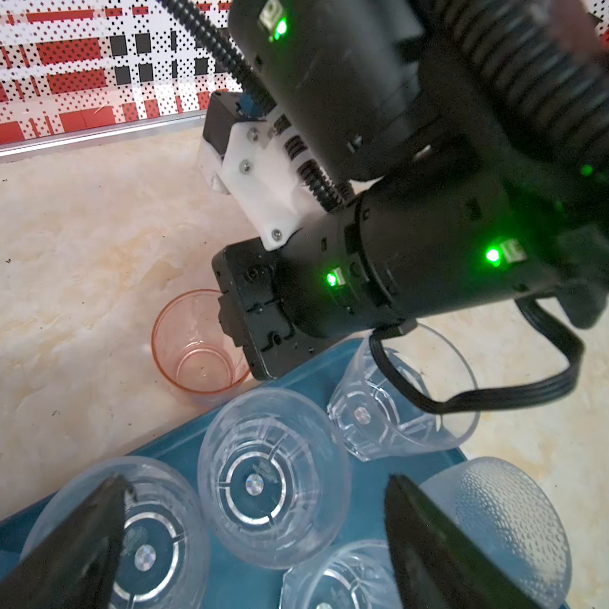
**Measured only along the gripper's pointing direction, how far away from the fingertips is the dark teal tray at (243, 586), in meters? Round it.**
0.06

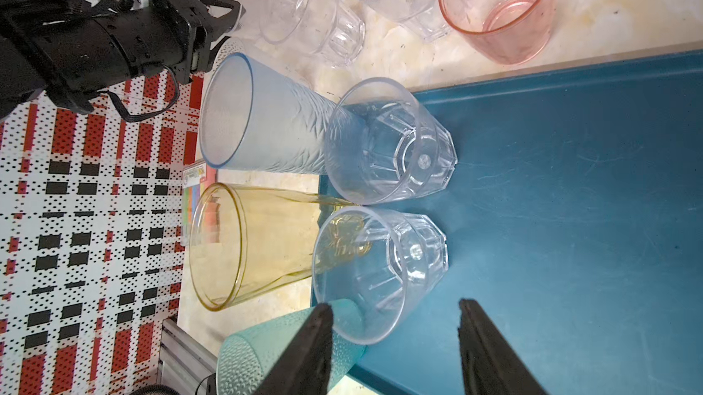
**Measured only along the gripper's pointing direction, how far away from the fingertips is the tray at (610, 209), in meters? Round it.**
0.10

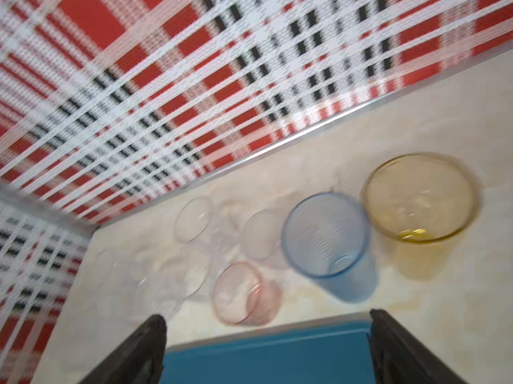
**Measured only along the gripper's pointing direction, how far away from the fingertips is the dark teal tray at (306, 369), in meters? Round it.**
0.11

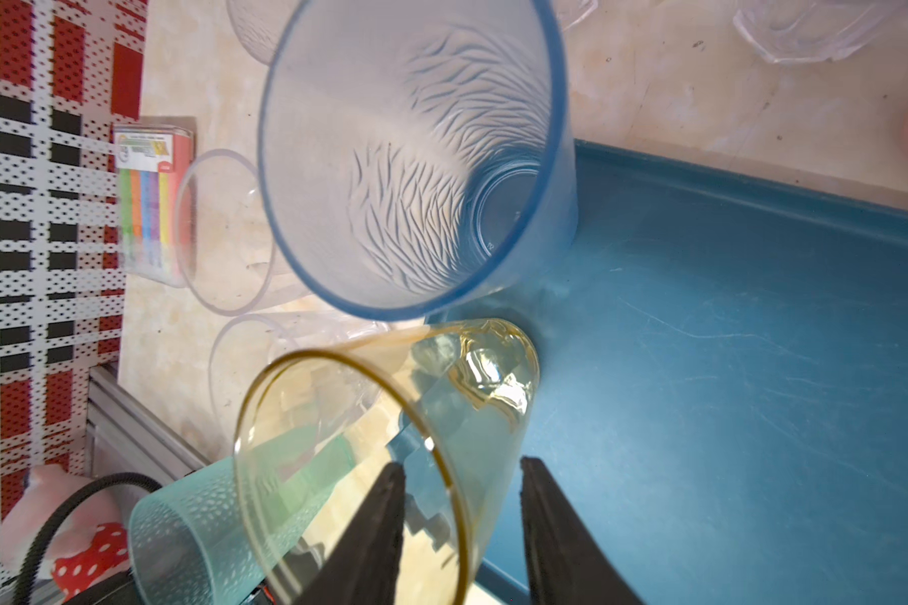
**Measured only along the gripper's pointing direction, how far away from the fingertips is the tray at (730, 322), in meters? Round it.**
0.09

